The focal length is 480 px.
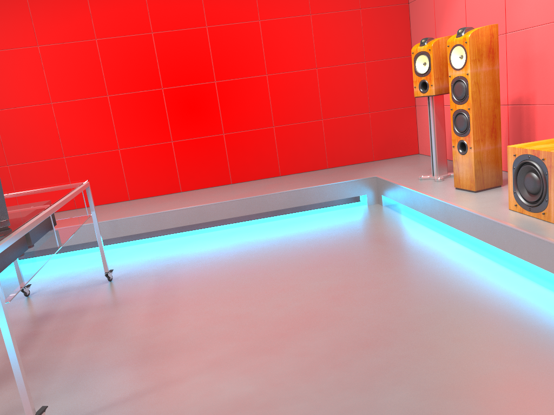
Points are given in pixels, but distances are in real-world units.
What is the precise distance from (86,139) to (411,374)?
12.3ft

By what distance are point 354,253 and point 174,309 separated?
3.88 feet

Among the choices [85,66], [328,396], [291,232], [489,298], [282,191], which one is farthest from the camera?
[85,66]

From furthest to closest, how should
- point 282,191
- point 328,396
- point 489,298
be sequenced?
point 282,191, point 489,298, point 328,396

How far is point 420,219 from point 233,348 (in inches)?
80.3

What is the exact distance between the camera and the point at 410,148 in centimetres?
504

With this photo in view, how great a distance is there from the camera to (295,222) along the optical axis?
158 inches

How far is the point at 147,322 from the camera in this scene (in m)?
2.47

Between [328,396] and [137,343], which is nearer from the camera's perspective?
[328,396]

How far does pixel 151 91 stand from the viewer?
449cm

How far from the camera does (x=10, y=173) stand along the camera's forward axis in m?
4.42

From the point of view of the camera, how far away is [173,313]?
2.54m

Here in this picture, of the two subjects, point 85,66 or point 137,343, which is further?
point 85,66

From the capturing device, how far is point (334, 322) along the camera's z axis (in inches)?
86.7

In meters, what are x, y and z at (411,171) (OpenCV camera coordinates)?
(1.17, -0.31, 4.17)

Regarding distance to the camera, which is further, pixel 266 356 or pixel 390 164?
pixel 390 164

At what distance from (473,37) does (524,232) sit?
1.32 metres

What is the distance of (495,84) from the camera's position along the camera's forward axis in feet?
10.0

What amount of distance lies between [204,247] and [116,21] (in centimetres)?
227

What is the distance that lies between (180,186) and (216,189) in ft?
1.25

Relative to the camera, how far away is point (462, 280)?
2.46m

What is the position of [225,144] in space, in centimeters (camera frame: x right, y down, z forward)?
(-50, -62, 470)

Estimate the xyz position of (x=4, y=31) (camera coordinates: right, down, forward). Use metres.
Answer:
(-2.38, -1.54, 4.18)
